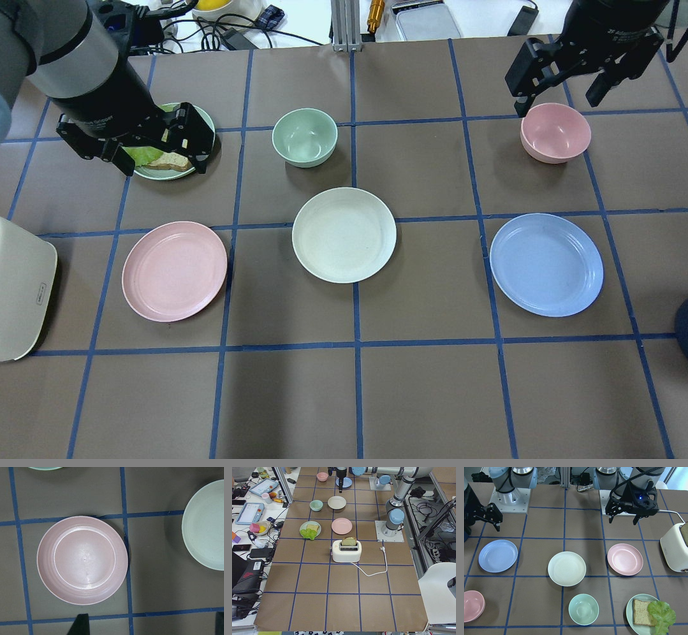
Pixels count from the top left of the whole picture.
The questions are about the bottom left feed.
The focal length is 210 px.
- Forward distance along the tool axis, fingertips to the pink plate at (82, 560), in cm? Round it.
- 33 centimeters
- So is the pink plate at (82, 560) left of the fingers, or right of them?
- left
